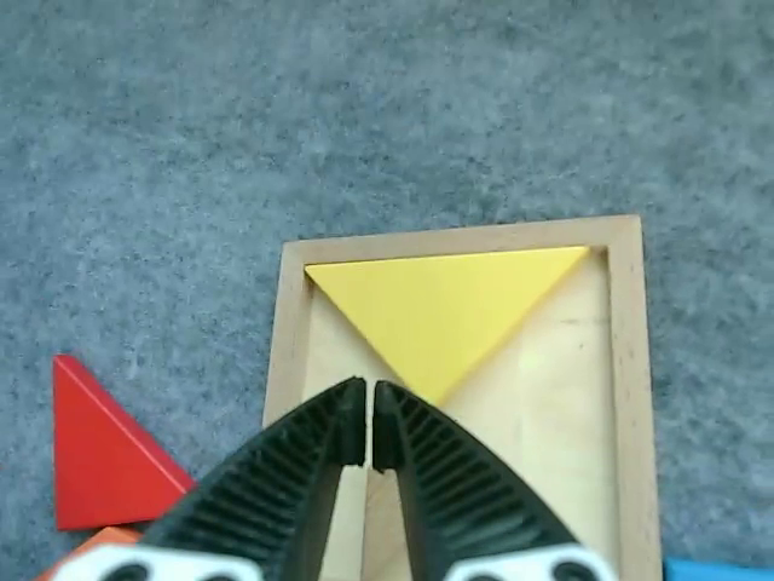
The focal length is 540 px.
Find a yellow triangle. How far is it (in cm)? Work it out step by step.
Pixel: (448, 304)
Endpoints: (447, 256), (455, 385)
Apparent span = √((455 − 447)² + (385 − 256)²) = 129 px
Physical span ≈ 4.1 cm
Depth = focal length × physical span / apparent span = 540 × 4.1 / 129 = 17.2 cm
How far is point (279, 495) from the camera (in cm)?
8.8
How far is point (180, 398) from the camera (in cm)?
20.7
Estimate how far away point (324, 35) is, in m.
0.230
